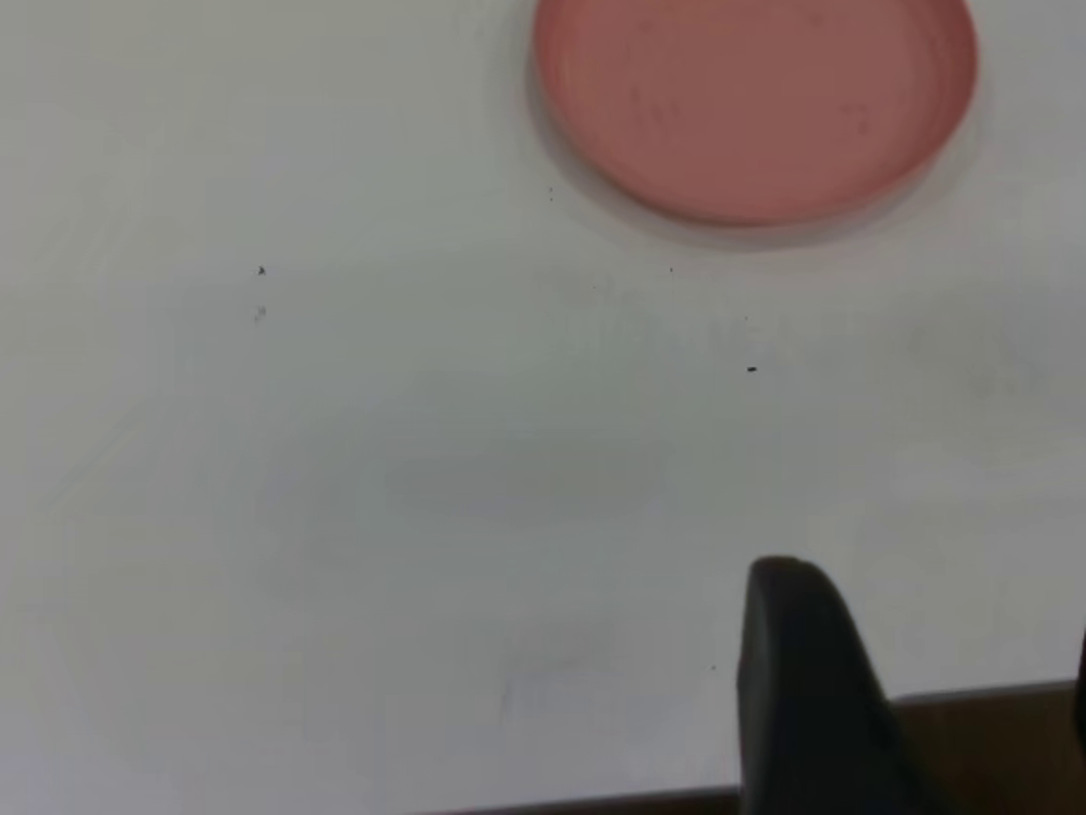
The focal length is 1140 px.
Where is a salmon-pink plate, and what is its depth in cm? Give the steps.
Pixel: (753, 68)
Edges: (536, 71), (978, 71)
Apparent span = 978 - 536 = 442 px
Physical span ≈ 19.8 cm
Depth = focal length · physical span / apparent span = 1140 · 19.8 / 442 = 51.1 cm
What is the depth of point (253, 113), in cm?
53.4
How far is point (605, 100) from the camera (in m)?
0.53
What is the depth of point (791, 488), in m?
0.45
